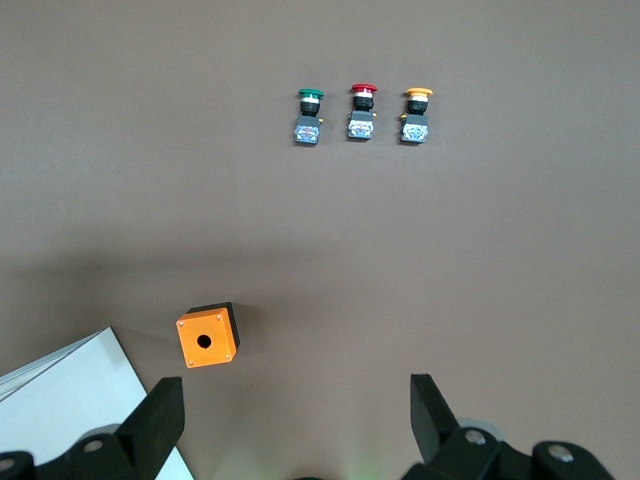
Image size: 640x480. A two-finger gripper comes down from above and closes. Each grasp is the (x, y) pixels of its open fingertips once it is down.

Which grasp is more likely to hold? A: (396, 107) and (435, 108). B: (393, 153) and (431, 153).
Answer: A

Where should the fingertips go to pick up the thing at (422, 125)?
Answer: [[396, 114], [431, 118]]

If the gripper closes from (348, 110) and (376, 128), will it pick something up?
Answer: Yes

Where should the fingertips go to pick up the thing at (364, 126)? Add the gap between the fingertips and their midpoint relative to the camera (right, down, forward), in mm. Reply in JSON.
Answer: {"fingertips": [[344, 111], [378, 114]], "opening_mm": 54, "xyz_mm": [60, -197, 591]}

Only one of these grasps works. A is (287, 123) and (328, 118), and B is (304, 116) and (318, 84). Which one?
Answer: A

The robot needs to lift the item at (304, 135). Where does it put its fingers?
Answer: [[292, 116], [326, 119]]

